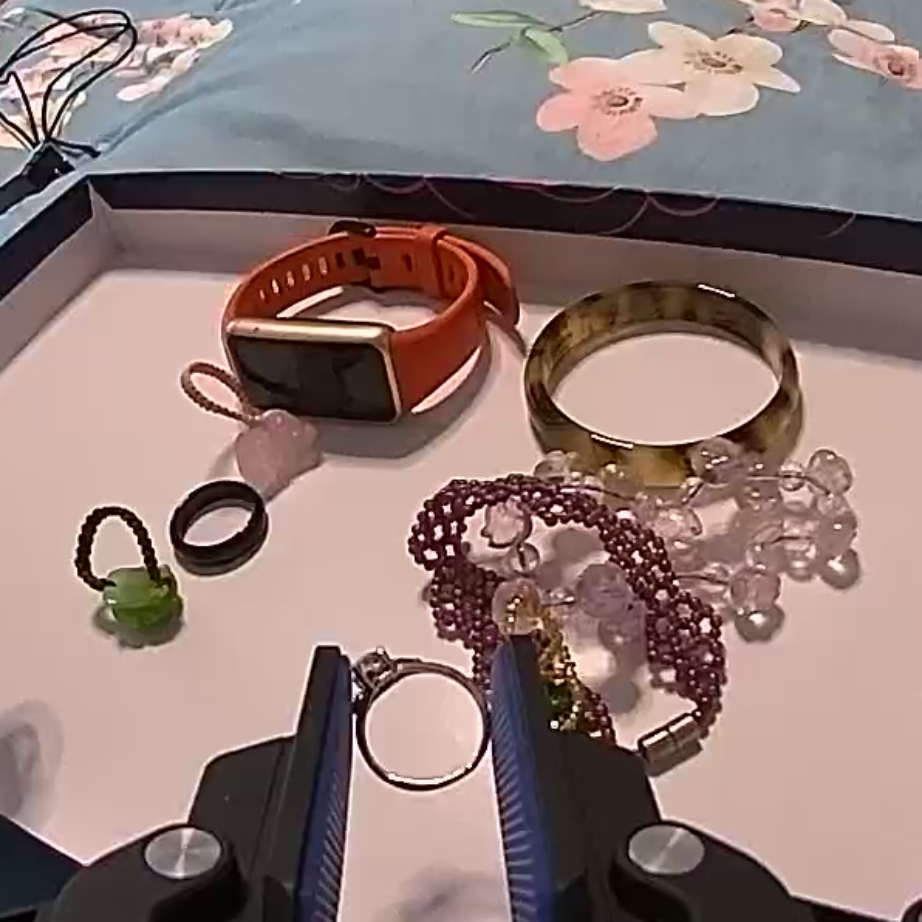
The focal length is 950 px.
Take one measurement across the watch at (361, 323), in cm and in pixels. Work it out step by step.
Physical size ~ 7.1 cm
Edges: (240, 388), (494, 254)
Size in pixels = sqrt((494 - 240)**2 + (388 - 254)**2) = 287 px
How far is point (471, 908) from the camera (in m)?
0.137
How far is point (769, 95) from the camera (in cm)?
43.5
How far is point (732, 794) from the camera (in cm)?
14.2
